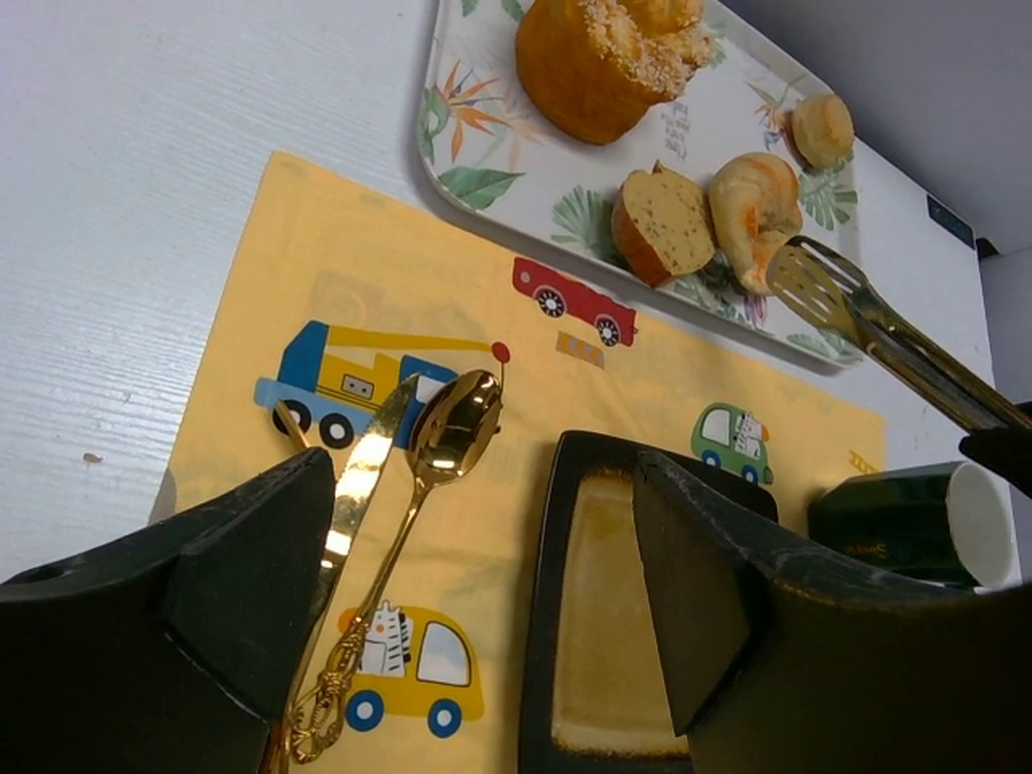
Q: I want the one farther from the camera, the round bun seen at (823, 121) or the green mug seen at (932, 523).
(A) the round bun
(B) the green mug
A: (A) the round bun
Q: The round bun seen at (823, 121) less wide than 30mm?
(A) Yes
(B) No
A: (B) No
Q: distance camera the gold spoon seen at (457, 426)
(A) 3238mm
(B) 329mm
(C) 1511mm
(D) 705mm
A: (B) 329mm
